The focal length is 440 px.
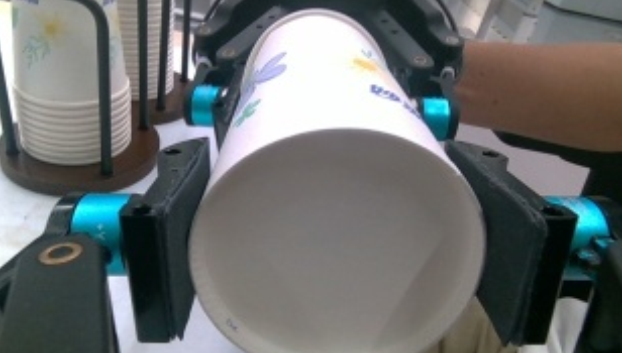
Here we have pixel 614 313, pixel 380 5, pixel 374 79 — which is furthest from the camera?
pixel 380 5

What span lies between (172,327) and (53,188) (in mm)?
232

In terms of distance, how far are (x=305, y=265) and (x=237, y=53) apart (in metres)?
0.121

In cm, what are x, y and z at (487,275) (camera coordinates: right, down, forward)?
(3.4, 1.9, 8.6)

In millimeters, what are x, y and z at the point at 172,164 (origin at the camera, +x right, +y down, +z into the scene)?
(-29, -3, 90)

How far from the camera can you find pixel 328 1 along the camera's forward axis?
196mm

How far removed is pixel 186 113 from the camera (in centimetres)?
16.4

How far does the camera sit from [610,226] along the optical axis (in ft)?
0.269

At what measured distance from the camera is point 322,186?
0.250 feet

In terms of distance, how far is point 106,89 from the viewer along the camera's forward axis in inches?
9.69

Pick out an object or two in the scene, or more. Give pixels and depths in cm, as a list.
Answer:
- cup (334,218): 7.8 cm

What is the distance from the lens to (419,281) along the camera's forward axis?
8.2cm

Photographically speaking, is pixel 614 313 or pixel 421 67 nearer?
pixel 614 313

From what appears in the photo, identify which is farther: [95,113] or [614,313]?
[95,113]

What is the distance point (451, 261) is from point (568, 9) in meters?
3.983

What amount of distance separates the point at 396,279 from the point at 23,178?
0.270 m

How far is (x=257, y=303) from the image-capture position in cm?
8.3

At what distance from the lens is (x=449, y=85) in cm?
17.7
